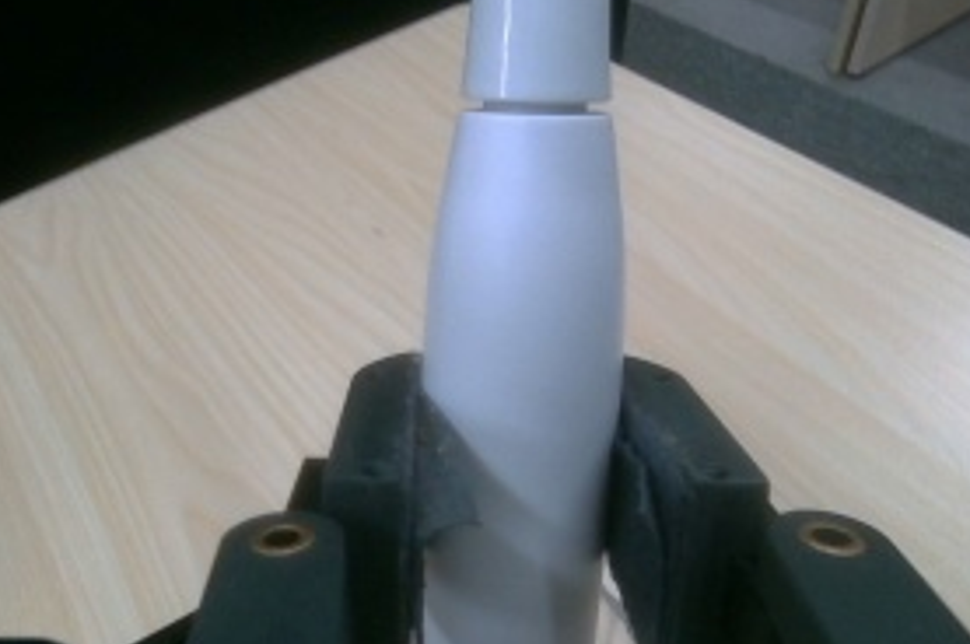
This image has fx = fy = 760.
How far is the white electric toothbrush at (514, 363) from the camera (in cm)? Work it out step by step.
Actual span ~ 2.2 cm
Edge pixels: (425, 363), (621, 365)
Span in the image = sqrt((621 - 425)**2 + (365 - 363)**2) = 196 px
Depth = focal length * actual span / span in the image = 760 * 2.2 / 196 = 8.5 cm
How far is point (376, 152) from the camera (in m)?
0.451
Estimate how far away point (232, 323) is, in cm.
37.0
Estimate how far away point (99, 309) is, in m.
0.389
